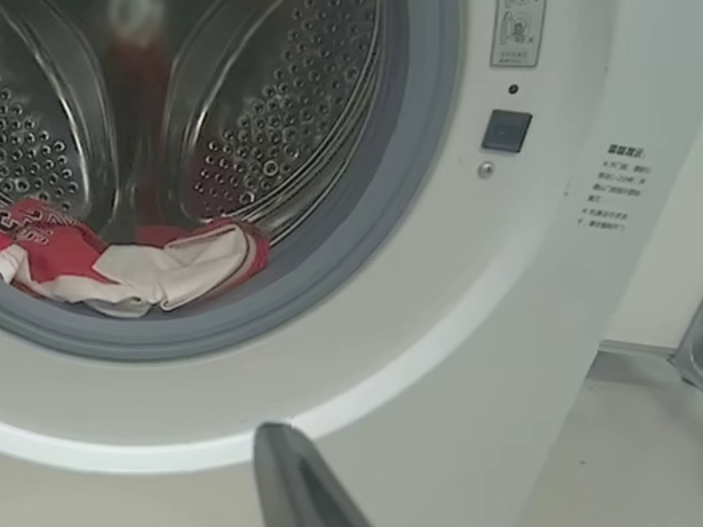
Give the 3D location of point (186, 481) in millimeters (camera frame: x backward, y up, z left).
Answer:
(-465, -131, 94)

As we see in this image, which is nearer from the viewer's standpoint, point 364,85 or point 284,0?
point 364,85

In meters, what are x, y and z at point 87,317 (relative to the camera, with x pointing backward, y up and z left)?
(-0.433, -0.029, 0.146)

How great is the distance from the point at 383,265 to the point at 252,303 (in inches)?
2.85

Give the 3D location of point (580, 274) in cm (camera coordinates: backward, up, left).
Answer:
(-46.8, -0.8, -11.4)

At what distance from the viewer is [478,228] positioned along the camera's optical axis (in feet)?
1.491

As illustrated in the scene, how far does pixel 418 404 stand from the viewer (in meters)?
0.478

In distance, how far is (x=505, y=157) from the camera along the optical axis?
440 mm

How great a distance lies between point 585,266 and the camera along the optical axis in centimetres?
46.7

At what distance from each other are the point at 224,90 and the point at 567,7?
0.359m

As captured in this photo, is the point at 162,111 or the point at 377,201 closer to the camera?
the point at 377,201

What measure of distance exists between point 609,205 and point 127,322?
0.253 m

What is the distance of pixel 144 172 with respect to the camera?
0.716m

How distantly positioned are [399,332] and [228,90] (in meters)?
0.328

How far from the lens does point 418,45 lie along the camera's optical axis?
1.301 feet

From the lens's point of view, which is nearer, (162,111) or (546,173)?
(546,173)

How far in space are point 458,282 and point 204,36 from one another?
0.356m

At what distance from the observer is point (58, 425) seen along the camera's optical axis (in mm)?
446

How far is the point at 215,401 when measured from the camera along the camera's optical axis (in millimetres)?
466

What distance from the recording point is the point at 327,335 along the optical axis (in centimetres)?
46.5

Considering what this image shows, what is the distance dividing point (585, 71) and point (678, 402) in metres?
1.185
